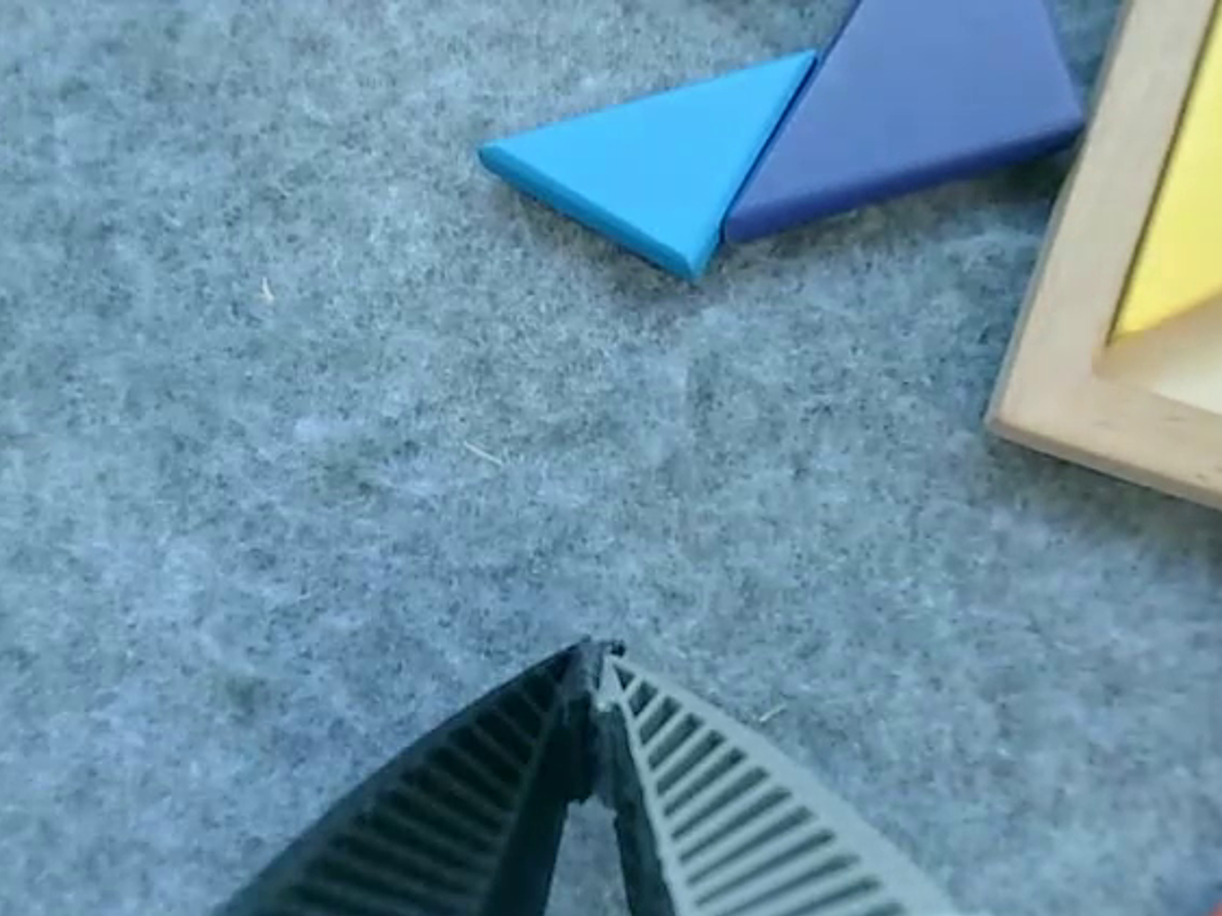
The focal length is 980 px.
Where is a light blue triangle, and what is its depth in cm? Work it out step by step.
Position in the image: (652, 161)
Opposite edges: (645, 98), (696, 275)
Span in the image = sqrt((696 - 645)^2 + (275 - 98)^2) = 184 px
True span: about 2.4 cm
Depth = focal length * true span / span in the image = 980 * 2.4 / 184 = 12.8 cm
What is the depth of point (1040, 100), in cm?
12.3
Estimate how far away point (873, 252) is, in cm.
13.1
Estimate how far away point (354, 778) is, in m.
0.137
